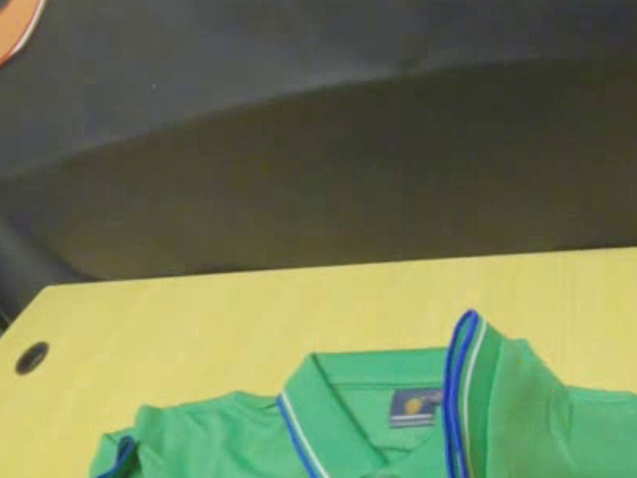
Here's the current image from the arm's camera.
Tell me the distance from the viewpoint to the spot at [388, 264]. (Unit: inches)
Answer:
17.3 in or so.
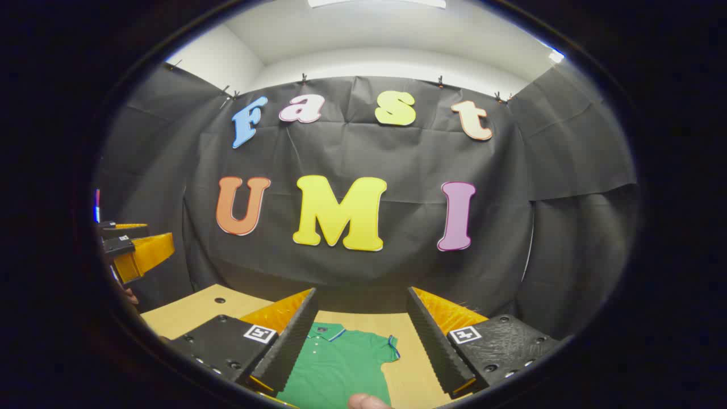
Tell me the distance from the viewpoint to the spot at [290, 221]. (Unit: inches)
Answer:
27.3 in or so.
